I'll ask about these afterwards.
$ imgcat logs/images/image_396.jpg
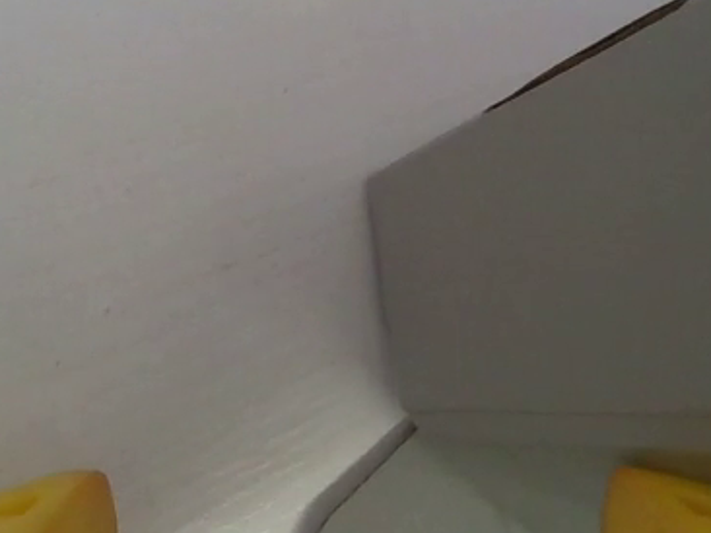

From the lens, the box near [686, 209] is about 7.7 cm away.
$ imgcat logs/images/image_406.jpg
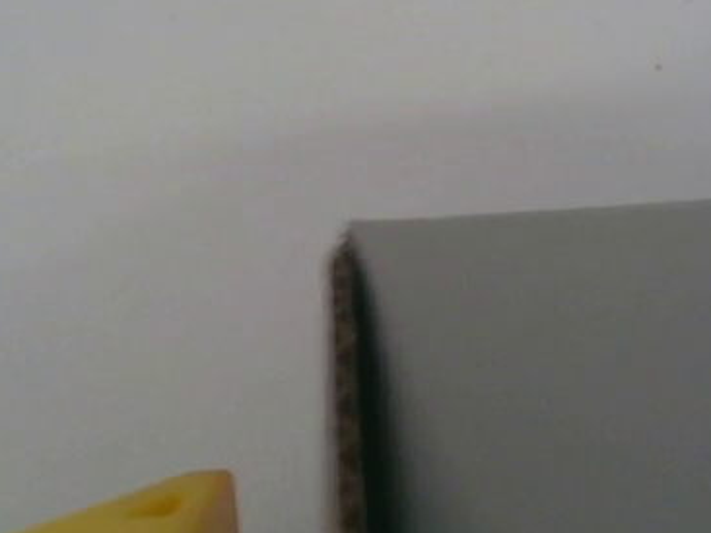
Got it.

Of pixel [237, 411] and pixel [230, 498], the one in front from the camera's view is pixel [230, 498].
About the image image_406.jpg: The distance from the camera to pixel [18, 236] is 15.6 cm.
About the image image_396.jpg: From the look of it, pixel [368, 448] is 13.4 cm from the camera.
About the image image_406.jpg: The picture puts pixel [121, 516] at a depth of 7.9 cm.
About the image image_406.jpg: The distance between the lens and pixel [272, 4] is 19.1 cm.
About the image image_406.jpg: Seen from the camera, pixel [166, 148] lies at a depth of 16.9 cm.
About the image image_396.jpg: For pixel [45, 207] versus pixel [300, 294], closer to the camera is pixel [45, 207].
